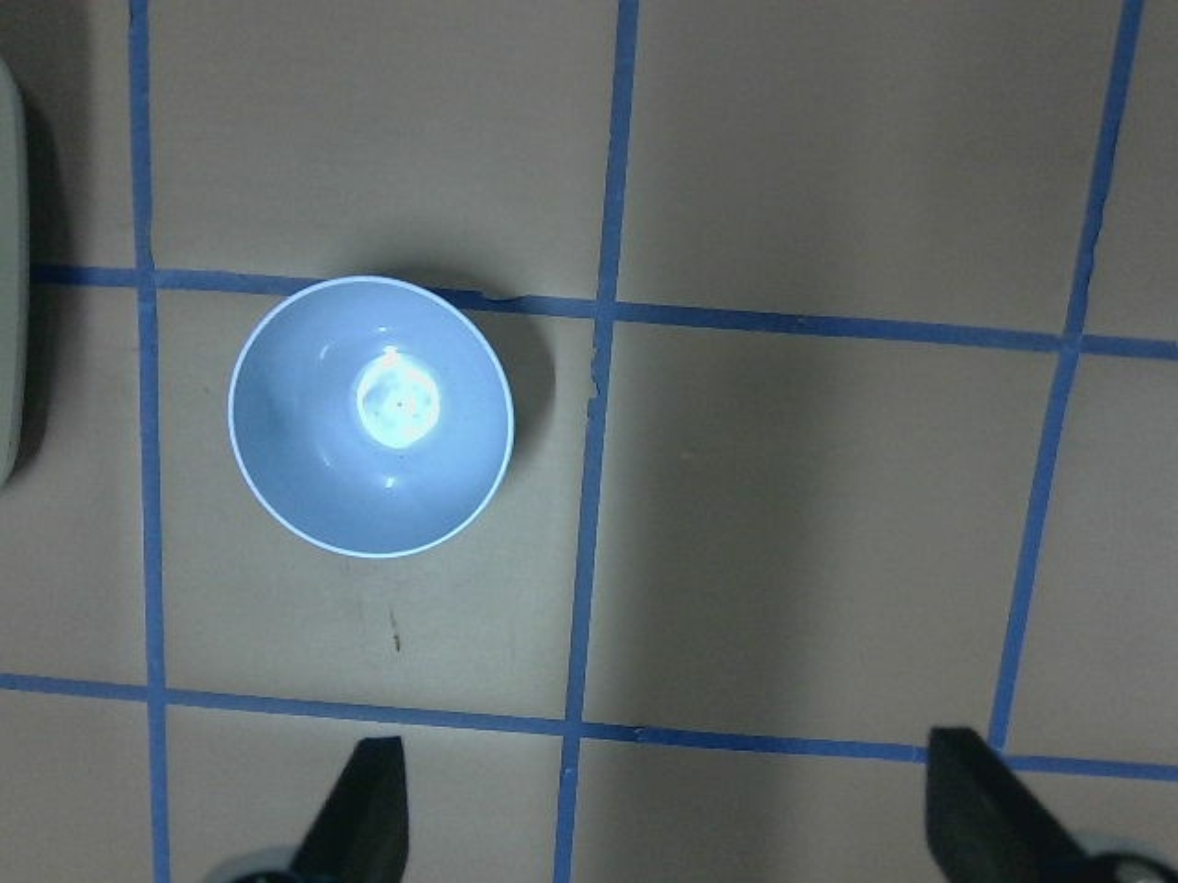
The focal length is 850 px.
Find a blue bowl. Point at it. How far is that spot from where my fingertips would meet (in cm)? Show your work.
Where the fingertips would meet: pixel (660, 750), depth ≈ 16.0 cm
Blue bowl: pixel (374, 424), depth ≈ 45.1 cm
Forward = object depth - fingertip depth = 45.1 - 16.0 = 29.1 cm
Right of the fingertips ≈ -12.8 cm
Down from the fingertips ≈ -6.9 cm
Total distance = √(forward² + right² + down²) = √(29.1² + (-12.8)² + (-6.9)²) = 32.5 cm
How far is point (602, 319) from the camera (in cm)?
44.5
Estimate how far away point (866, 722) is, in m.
0.484
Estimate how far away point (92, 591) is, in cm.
48.1
